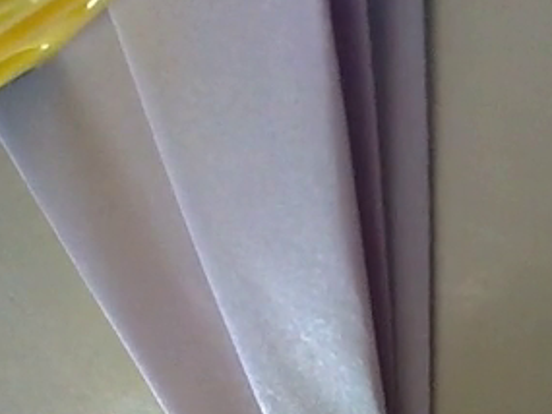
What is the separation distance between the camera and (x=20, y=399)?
0.475 ft

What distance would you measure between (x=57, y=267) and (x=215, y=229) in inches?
1.84

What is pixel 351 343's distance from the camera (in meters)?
0.071

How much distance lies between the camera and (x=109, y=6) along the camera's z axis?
79mm

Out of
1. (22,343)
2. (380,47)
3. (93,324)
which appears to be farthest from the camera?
(22,343)

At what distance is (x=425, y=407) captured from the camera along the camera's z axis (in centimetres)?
6.8

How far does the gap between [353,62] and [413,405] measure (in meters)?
0.031

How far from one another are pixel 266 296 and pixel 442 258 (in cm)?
2.2

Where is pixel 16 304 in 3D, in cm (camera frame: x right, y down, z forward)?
(-4.6, 1.7, 13.2)

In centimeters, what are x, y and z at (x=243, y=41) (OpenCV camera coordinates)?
(-0.3, -1.4, 6.8)

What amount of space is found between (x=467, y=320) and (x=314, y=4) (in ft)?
0.093

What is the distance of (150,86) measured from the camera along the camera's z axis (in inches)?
3.08

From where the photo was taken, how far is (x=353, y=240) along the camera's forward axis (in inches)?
2.63

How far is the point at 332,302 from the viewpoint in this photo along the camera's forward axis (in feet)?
0.233

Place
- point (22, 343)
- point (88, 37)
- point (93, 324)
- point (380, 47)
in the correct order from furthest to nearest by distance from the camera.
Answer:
point (22, 343), point (93, 324), point (88, 37), point (380, 47)

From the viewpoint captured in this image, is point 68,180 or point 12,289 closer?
point 68,180

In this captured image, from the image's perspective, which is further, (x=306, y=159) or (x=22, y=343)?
(x=22, y=343)

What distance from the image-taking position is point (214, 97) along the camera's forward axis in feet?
0.239

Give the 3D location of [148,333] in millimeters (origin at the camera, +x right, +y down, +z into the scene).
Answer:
(-17, 17, 99)

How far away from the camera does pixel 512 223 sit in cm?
5.8

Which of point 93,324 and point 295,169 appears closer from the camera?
point 295,169
